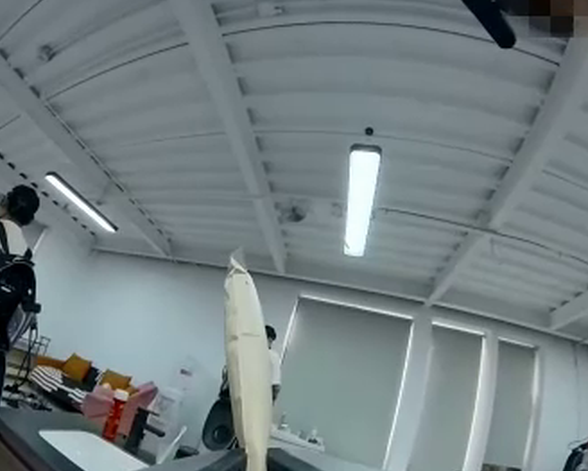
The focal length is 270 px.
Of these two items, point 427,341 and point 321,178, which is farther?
point 427,341

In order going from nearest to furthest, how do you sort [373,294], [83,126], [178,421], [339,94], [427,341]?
[339,94] → [83,126] → [178,421] → [427,341] → [373,294]

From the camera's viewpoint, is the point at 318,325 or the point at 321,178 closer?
the point at 321,178

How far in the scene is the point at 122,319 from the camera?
360.1 centimetres

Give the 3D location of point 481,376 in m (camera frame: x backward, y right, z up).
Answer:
(-2.874, 2.502, -1.634)

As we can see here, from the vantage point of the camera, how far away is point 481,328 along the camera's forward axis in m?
3.18

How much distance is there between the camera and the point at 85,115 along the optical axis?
2.15m

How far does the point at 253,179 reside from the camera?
2292 mm

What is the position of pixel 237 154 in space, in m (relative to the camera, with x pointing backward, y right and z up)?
(-2.081, -0.411, 0.621)

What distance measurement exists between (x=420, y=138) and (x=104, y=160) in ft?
9.85

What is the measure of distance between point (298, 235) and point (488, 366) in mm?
2959

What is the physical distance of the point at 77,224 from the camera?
4090 millimetres

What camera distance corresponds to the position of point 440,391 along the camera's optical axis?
9.259 ft

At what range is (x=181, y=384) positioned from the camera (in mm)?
2753

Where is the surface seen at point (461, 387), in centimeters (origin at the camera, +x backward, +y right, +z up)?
(-282.2, 219.8, -175.3)

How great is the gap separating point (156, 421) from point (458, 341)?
3982mm

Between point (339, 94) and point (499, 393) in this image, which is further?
point (499, 393)

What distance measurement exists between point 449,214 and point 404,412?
7.480ft

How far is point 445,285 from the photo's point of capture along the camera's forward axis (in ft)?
9.38

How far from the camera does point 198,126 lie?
2.18m

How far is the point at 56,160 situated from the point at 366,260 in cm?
403.7

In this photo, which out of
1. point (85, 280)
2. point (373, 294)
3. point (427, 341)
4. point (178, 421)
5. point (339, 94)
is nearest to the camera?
point (339, 94)

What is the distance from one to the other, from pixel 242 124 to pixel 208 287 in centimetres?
258.6
